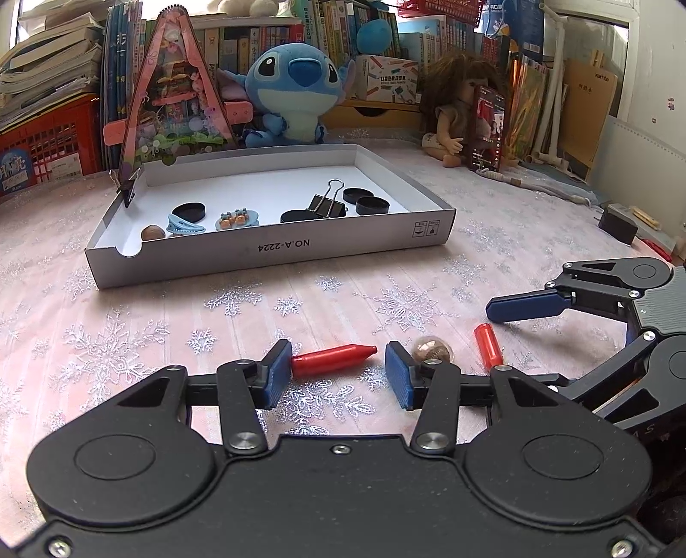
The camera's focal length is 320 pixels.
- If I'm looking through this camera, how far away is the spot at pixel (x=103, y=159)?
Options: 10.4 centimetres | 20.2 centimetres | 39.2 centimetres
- 39.2 centimetres
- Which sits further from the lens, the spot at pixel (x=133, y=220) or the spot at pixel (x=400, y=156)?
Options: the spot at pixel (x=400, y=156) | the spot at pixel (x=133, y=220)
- the spot at pixel (x=400, y=156)
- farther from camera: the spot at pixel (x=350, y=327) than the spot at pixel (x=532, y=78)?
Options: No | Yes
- No
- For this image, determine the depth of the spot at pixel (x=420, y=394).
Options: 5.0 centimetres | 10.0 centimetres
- 10.0 centimetres
